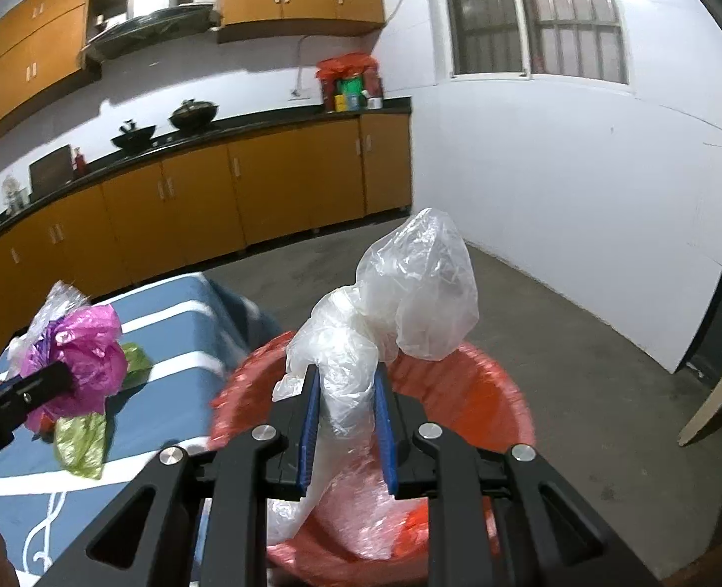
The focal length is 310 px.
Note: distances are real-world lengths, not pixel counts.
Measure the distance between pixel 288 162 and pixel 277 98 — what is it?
0.73m

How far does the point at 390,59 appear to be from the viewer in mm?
1704

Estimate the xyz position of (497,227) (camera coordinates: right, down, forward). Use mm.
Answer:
(733, -355, 1516)

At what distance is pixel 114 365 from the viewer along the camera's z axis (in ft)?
0.46

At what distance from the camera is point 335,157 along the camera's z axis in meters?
1.72

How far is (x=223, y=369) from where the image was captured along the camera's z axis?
1.145 feet

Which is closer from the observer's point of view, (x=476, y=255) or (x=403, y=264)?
(x=403, y=264)

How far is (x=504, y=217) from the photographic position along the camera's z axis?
1448 millimetres

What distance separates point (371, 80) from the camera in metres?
1.84

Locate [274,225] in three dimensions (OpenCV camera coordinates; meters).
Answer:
(-0.512, -0.406, 1.747)

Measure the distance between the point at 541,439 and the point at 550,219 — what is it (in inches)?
38.25

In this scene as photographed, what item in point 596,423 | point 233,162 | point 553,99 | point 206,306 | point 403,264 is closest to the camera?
point 403,264

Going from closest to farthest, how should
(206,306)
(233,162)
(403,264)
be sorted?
1. (403,264)
2. (206,306)
3. (233,162)

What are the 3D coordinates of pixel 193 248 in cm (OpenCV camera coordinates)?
(-95.6, -26.3, 156.5)

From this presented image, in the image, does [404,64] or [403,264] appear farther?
[404,64]

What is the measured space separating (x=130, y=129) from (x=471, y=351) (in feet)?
6.50

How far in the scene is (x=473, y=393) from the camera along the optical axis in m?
0.31

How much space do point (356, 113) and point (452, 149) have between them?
0.61 metres

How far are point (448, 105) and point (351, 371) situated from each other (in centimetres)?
184.0

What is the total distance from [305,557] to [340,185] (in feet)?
6.18

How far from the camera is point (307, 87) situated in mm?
1897

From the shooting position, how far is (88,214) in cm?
114.5

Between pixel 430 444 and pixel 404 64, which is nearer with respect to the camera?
pixel 430 444
